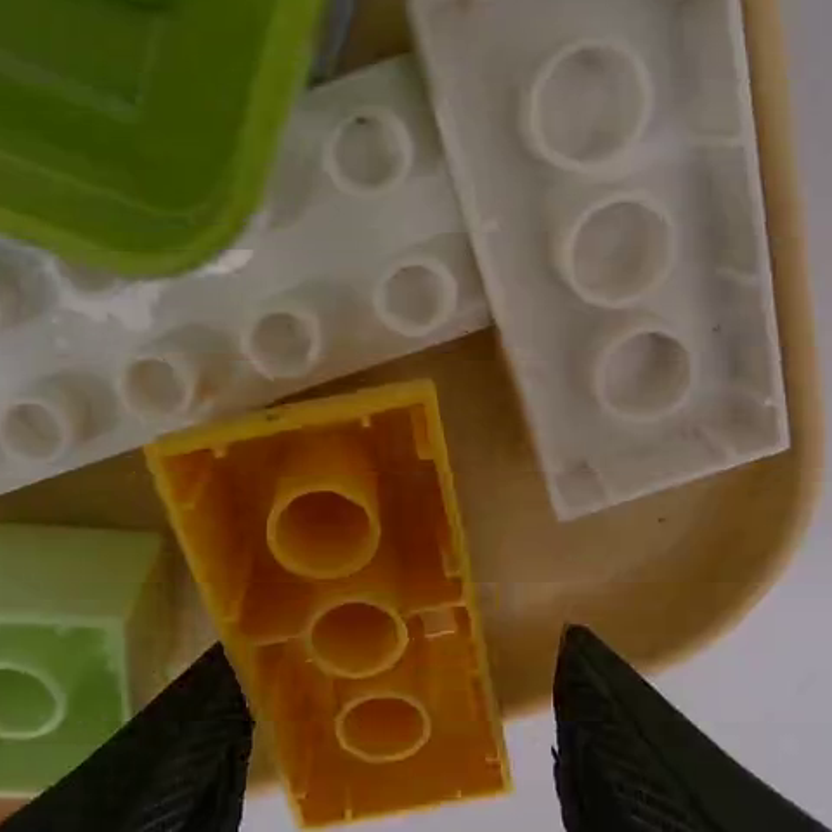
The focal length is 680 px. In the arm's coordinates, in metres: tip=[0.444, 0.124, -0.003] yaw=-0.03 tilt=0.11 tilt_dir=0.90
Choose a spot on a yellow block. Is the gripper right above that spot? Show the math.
Yellow block: pixel (429, 676)
Where the gripper would land: (403, 668)
Gap right in the picture ~ 0.004 m
Gap up in the picture ~ 0.000 m
Picture right, in the arm's axes = (cos(yaw), sin(yaw)) = (cos(-0.03), sin(-0.03)) = (1.000, -0.030)
Picture up, in the arm's axes = (-sin(yaw), cos(yaw)) = (0.030, 1.000)
Move = gap right * picture right + gap up * picture up = 0.004 * (1.000, -0.030) + 0.000 * (0.030, 1.000) = (0.004, 0.000) m
Goal = tip + move = (0.444, 0.124) + (0.004, 0.000) = (0.448, 0.124) m
Length of the move = sqrt(0.004**2 + 0.000**2) = 0.004 m
Lined up (within 0.02 m)? 0.004 < 0.02, so yes
